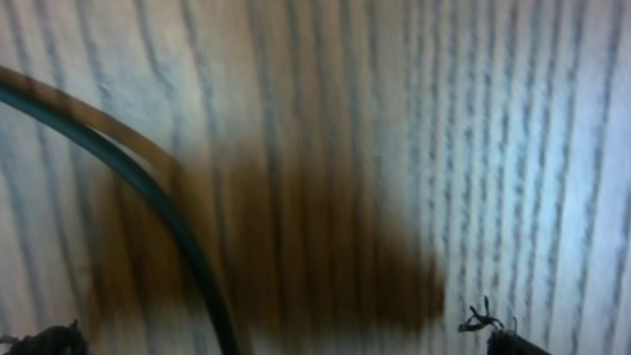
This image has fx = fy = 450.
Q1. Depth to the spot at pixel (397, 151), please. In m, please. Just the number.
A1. 0.095

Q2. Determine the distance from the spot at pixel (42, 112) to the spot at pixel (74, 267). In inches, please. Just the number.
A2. 1.4

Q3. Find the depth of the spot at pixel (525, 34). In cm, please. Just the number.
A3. 9.1

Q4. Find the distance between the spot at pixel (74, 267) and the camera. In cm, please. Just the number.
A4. 9.6

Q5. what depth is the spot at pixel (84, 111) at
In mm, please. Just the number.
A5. 87

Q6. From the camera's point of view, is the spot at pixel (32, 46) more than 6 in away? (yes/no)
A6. No

